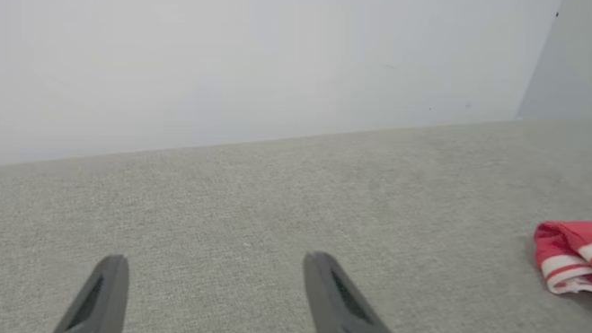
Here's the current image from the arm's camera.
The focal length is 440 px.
(1) Which one is more in the foreground, the pale wall at column 94, row 24 or point column 505, row 231?
Solution: Point column 505, row 231
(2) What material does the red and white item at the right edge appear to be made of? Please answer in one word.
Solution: Fabric
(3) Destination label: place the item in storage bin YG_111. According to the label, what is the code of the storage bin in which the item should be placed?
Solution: YG_111
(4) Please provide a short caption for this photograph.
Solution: Striped cloth on a grey surface
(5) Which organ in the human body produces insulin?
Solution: The pancreas
(6) Is point column 196, row 328 less than 40 centimeters out from the lens?
Solution: Yes
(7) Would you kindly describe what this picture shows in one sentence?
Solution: The picture shows a mostly empty, speckled grey surface in front of a pale wall, with a folded red and white cloth at the right edge and two dark gripper fingers at the bottom.
